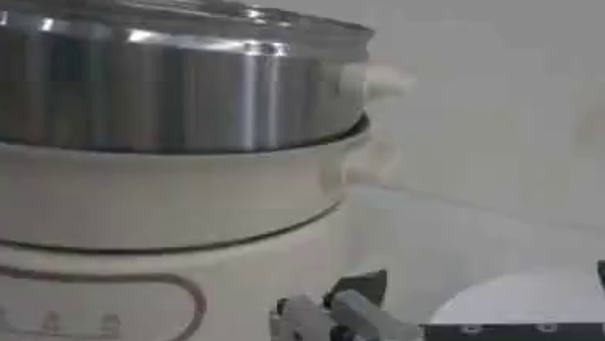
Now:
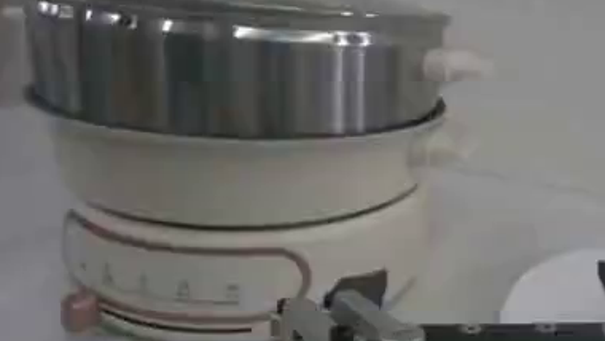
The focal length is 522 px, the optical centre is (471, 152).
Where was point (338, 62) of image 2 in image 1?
[249, 73]
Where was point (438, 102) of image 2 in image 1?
[361, 117]
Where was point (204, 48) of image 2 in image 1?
[91, 52]
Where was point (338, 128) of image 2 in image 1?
[248, 143]
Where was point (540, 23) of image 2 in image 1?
[475, 48]
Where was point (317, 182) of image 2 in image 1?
[218, 203]
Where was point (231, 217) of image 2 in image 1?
[115, 239]
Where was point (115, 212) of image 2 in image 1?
out of view
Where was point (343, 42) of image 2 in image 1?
[254, 51]
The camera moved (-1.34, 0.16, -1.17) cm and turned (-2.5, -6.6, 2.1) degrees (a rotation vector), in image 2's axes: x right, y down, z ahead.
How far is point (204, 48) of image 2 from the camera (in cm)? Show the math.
Match in image 1: (91, 52)
Lens distortion: too large to triangulate
Depth ≈ 27.6 cm
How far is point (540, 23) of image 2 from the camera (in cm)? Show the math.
Match in image 1: (475, 48)
Lens distortion: small
Without the rotation = (475, 48) rotated by (2.5, 6.6, -2.1) degrees = (531, 22)
Shift in x = 531 − 540 = -9 px, too small to triangulate
Depth ≈ 65.9 cm
